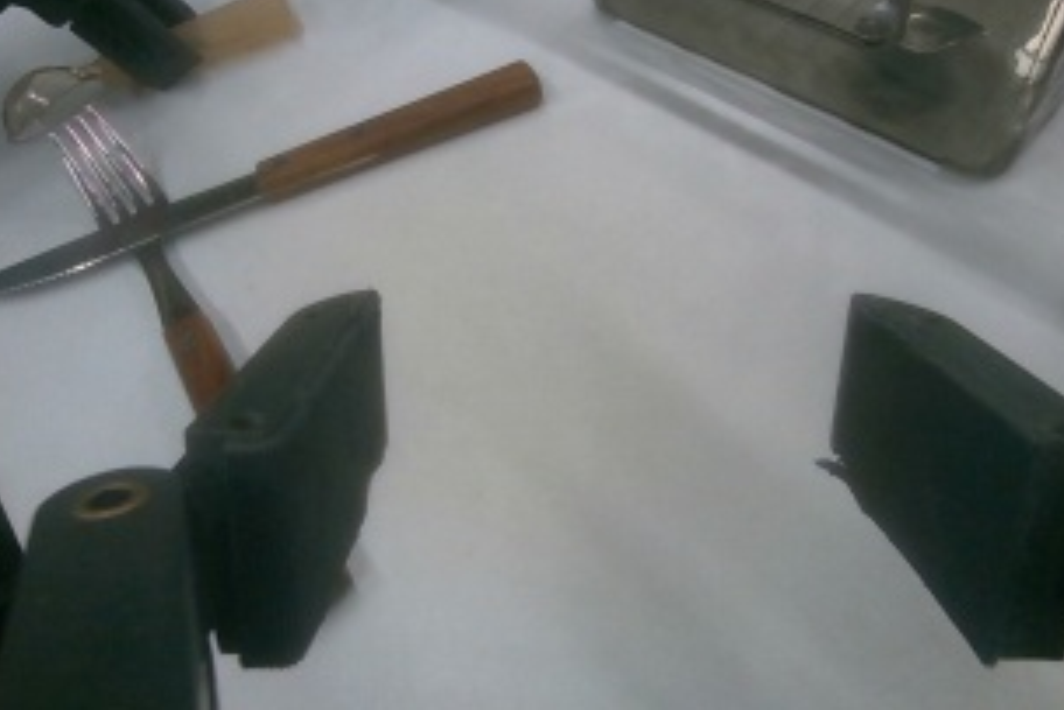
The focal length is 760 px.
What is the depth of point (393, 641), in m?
0.167
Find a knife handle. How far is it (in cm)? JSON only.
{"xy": [498, 92], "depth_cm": 24.9}
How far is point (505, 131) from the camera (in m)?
0.252
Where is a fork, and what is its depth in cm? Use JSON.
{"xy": [117, 187], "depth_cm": 26.9}
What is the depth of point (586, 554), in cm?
17.1
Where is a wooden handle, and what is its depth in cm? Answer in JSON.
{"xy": [201, 355], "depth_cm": 21.0}
